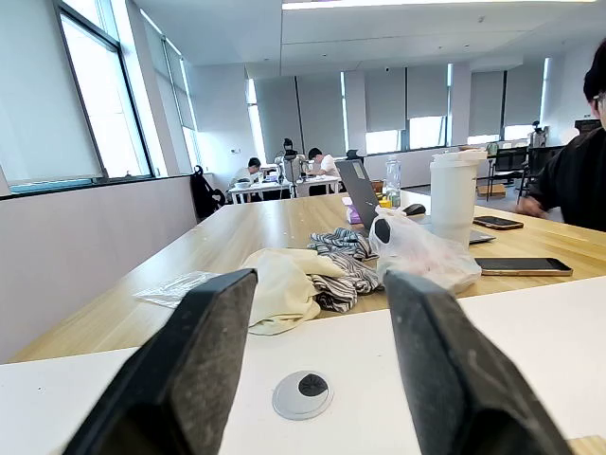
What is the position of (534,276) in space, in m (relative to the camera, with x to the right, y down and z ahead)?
(0.376, 0.046, 0.484)

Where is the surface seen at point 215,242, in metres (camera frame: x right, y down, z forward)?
(-0.286, -0.020, 0.850)

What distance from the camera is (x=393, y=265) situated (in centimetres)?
48.5

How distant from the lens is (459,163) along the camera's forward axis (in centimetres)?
55.6

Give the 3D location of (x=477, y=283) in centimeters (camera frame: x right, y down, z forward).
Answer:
(27.3, 5.7, 47.3)

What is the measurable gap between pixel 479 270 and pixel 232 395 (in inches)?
19.06

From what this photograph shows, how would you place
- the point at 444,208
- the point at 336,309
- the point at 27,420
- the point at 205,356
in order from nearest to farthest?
1. the point at 205,356
2. the point at 27,420
3. the point at 336,309
4. the point at 444,208

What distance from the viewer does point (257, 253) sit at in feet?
1.528

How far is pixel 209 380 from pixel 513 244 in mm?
732

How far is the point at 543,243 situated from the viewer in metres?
0.614

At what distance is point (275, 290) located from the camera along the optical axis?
393 mm

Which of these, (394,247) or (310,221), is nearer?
(394,247)

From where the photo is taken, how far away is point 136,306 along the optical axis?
49.4cm

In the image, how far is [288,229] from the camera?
0.908 metres

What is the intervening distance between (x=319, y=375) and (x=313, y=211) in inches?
34.92

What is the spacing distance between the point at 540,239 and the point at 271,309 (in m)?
0.626

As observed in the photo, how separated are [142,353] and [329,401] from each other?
0.242 metres

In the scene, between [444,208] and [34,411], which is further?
[444,208]

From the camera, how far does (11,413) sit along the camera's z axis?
28.6 cm

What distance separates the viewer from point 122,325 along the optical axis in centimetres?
43.7

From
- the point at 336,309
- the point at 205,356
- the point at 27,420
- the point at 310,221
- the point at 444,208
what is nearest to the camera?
the point at 205,356

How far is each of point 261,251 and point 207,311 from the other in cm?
39.9

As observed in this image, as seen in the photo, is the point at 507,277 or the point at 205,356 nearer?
the point at 205,356
